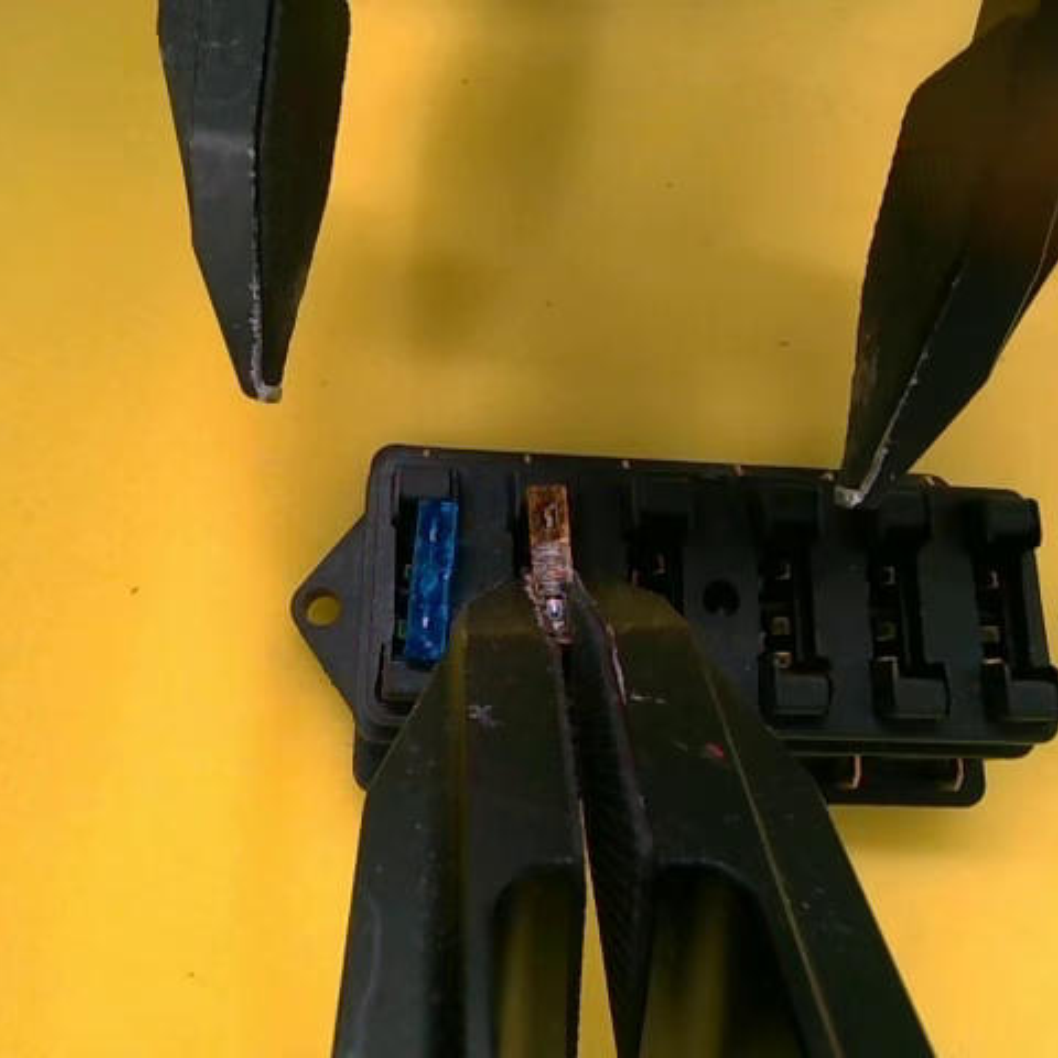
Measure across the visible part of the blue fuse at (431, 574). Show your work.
Physical span ≈ 2.3 cm
Edge pixels: (422, 667), (439, 498)
Span in pixels = √((439 − 422)² + (667 − 498)²) = 170 px
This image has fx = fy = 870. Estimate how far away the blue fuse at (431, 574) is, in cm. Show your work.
Depth = focal length × physical span ÷ span in pixels = 870 × 2.3 ÷ 170 = 11.8 cm
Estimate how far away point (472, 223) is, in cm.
15.5
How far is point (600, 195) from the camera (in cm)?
15.9
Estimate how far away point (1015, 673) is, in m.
0.121
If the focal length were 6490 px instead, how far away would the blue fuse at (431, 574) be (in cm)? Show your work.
Depth = focal length × physical span ÷ span in pixels = 6490 × 2.3 ÷ 170 = 87.8 cm
